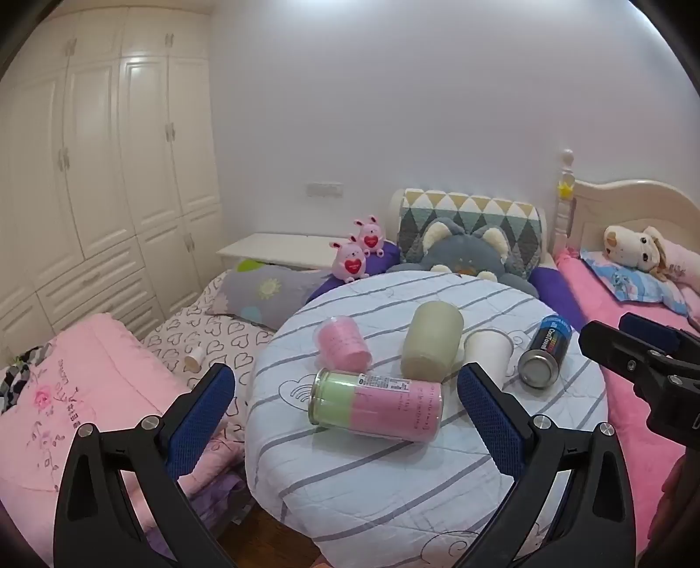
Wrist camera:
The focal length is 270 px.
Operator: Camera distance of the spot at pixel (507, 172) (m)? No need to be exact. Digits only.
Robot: 1.03
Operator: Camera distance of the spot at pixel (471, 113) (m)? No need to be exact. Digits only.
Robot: 0.98
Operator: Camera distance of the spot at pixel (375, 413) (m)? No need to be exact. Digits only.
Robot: 0.24
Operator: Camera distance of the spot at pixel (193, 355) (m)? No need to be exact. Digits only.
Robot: 0.95
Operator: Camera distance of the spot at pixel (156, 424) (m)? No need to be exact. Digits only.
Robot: 0.06
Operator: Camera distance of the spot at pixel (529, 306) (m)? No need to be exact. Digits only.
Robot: 0.45
